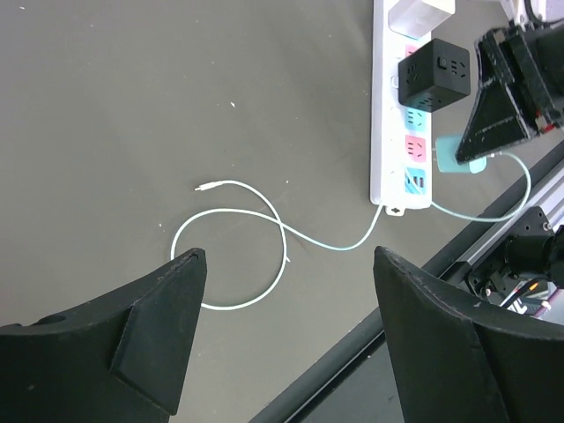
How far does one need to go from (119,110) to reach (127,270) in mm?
161

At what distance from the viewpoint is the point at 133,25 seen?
0.359 m

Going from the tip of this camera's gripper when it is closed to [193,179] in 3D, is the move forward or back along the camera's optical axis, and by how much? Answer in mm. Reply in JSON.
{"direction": "forward", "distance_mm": 216}

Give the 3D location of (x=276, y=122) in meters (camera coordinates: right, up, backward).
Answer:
(-0.012, 0.105, -0.407)

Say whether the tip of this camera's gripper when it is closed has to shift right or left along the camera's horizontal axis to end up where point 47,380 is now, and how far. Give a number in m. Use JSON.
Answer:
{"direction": "left", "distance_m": 0.041}

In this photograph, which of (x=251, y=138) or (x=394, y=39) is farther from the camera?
(x=394, y=39)

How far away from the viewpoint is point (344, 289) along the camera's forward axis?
1.370 feet

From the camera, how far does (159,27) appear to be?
36.8cm

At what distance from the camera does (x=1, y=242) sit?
11.81 inches

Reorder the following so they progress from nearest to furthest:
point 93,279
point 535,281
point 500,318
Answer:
1. point 500,318
2. point 93,279
3. point 535,281

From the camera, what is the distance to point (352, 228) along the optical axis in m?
0.430

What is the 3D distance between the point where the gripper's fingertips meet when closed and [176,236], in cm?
23.2

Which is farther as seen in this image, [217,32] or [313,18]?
[313,18]

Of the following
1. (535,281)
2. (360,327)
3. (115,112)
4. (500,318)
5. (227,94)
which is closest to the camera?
(500,318)

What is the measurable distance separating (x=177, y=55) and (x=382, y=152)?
26.0cm

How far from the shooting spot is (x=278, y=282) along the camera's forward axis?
0.388m

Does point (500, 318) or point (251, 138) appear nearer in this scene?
point (500, 318)

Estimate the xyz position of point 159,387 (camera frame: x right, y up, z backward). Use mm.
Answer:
(-36, -50, -98)

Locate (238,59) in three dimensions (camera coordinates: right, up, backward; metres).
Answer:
(-0.056, 0.177, -0.397)

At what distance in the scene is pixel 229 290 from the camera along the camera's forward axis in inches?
14.49

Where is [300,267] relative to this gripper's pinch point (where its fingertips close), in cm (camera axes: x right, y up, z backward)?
(1.6, -4.5, -25.1)

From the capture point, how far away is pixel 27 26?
1.063ft

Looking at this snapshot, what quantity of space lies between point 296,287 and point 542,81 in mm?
298

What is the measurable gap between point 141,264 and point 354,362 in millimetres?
273

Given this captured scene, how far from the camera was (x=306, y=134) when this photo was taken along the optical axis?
42.0 cm

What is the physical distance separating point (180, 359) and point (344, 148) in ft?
1.193
